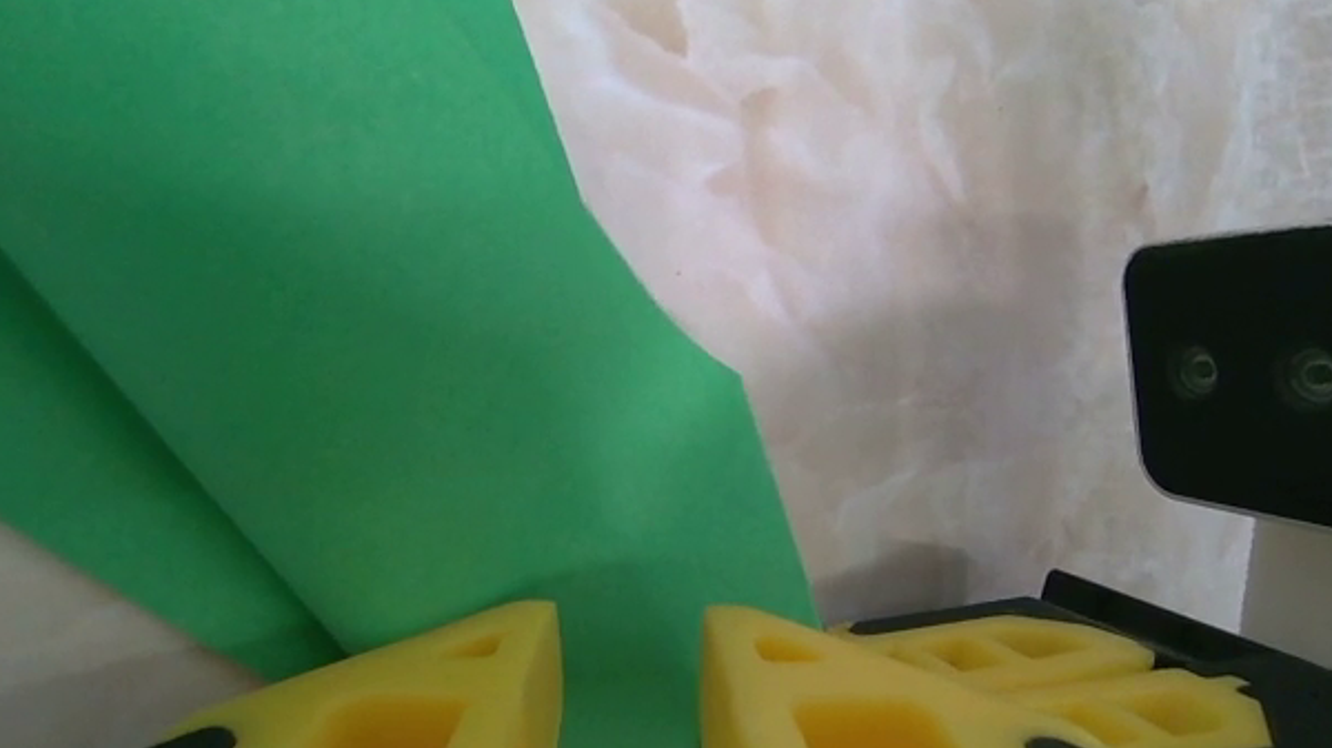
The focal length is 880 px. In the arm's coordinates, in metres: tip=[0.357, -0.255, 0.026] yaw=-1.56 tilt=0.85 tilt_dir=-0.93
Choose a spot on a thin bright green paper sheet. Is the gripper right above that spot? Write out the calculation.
Thin bright green paper sheet: pixel (249, 140)
Spot straight below the gripper: (597, 630)
Gap right in the picture: about -0.037 m
Gap up in the picture: about 0.050 m
Picture right, in the arm's axes = (cos(yaw), sin(yaw)) = (cos(-1.56), sin(-1.56)) = (0.011, -1.000)
Picture up, in the arm's axes = (-sin(yaw), cos(yaw)) = (1.000, 0.011)
Move = gap right * picture right + gap up * picture up = -0.037 * (0.011, -1.000) + 0.050 * (1.000, 0.011) = (0.050, 0.038) m
New position = tip + move = (0.357, -0.255) + (0.050, 0.038) = (0.407, -0.217) m
Length of the move = sqrt(0.050^2 + 0.038^2) = 0.063 m
Lined up (within 0.02 m)? 0.063 >= 0.02, so no
